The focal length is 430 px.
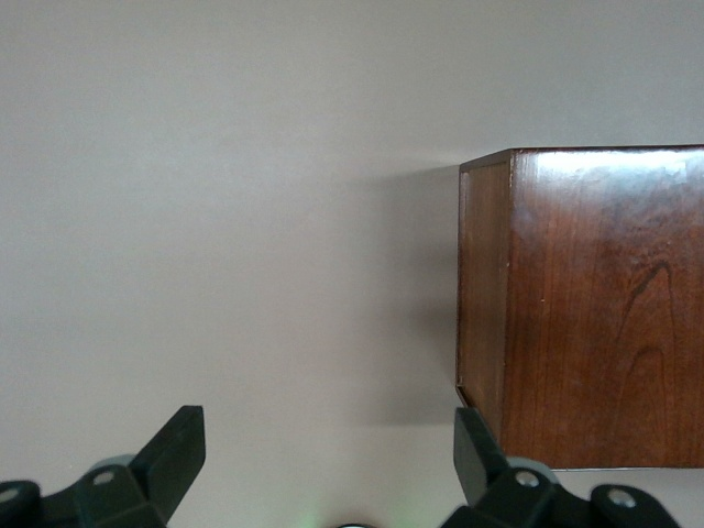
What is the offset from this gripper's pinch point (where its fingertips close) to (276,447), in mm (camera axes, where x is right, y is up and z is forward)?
(-118, -228, 525)

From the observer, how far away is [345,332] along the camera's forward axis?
0.658 m

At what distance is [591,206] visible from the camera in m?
0.416

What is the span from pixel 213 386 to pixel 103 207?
1.044 feet

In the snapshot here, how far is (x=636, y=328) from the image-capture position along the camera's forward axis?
43.5cm

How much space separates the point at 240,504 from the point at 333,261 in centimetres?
44.0

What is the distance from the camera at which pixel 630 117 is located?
0.606 metres

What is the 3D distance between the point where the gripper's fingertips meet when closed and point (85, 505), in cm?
8.4

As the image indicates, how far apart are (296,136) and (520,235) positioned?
350 millimetres

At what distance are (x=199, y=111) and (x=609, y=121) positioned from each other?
0.588 metres

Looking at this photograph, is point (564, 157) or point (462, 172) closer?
point (564, 157)

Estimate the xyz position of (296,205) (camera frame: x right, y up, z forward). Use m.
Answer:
(-0.087, 0.093, 0.627)

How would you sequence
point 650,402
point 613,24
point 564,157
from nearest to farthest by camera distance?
1. point 564,157
2. point 650,402
3. point 613,24

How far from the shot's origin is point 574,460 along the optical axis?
0.458 meters

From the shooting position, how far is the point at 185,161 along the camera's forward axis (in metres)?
0.616

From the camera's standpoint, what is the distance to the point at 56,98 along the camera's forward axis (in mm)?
601

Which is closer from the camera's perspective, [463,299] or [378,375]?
[463,299]

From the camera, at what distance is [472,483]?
13.0 cm

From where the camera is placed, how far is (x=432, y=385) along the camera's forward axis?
26.45 inches

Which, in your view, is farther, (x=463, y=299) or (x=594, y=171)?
(x=463, y=299)

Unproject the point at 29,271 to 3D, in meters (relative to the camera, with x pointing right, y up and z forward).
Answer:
(-0.496, -0.004, 0.642)

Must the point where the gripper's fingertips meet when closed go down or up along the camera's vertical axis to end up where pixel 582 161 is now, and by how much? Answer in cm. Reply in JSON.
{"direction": "up", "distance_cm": 16.6}

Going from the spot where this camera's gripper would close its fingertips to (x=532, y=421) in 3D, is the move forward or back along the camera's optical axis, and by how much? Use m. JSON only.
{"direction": "forward", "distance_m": 0.287}

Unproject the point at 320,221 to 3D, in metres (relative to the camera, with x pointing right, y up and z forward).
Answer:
(-0.051, 0.069, 0.631)

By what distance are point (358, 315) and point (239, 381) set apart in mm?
216

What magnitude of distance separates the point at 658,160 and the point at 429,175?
282mm

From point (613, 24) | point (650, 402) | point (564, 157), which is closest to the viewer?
point (564, 157)
